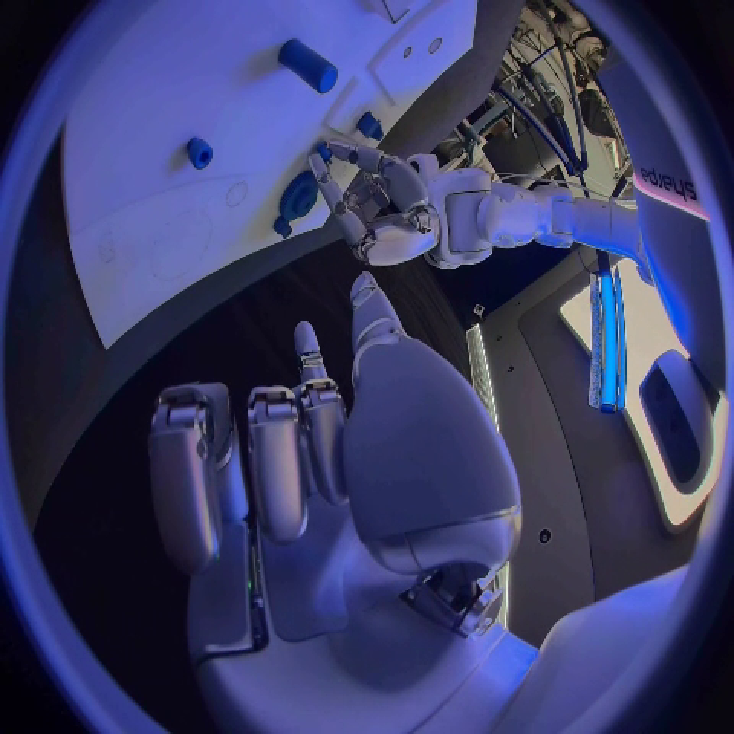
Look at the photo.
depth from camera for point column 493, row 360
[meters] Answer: 2.325
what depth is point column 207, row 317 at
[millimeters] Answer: 253
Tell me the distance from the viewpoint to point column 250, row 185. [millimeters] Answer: 151
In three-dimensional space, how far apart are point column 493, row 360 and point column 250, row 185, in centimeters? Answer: 282.3
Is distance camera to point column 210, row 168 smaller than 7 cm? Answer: no
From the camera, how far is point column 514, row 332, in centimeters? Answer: 222.2
